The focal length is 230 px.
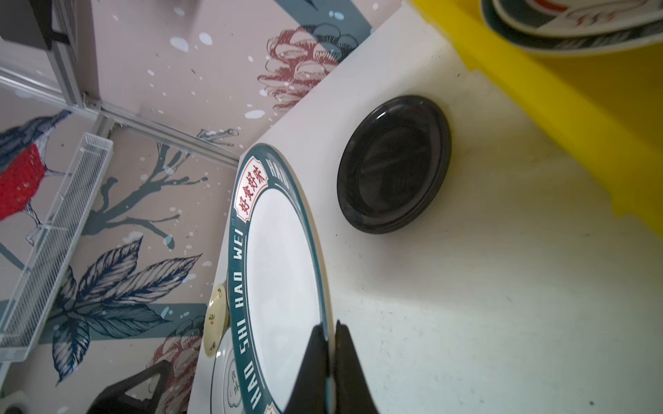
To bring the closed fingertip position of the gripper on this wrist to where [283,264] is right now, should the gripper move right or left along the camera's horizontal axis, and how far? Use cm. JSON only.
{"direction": "left", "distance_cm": 3.4}

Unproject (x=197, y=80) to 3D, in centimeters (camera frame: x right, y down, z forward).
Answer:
(-30.7, -26.5, 53.7)

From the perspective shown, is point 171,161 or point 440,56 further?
point 171,161

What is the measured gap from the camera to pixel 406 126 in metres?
0.257

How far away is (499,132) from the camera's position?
0.629 ft

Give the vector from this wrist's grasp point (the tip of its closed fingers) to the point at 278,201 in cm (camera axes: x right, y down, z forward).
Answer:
(-3.7, -5.2, 7.6)

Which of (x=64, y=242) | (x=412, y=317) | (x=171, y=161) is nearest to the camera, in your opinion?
(x=412, y=317)

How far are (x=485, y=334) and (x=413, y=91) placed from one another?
237 millimetres

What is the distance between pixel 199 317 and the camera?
71.9cm

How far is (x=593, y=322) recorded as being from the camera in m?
0.130

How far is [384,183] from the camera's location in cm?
27.1

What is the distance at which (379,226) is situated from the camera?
0.245 m

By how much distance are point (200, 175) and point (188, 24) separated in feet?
1.504

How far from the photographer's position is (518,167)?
0.176m

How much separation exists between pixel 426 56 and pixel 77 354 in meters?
0.915

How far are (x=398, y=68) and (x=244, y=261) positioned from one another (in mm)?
289

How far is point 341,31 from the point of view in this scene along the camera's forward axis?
0.395m

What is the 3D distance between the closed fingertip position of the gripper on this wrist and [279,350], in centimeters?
9.6

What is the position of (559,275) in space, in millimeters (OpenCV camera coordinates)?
(143, 42, 145)

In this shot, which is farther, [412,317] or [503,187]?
[412,317]

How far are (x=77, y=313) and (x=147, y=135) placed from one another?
46.5 cm

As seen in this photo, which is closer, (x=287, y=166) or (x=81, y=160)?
(x=287, y=166)

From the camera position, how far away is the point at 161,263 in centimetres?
68.1

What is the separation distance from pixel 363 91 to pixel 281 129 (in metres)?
0.273

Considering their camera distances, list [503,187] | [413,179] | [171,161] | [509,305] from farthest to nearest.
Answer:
1. [171,161]
2. [413,179]
3. [503,187]
4. [509,305]

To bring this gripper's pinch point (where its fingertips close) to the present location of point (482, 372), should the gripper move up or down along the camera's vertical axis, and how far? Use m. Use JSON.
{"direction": "down", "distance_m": 0.060}

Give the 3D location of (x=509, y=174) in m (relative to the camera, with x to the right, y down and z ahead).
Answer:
(0.138, -0.021, 0.179)
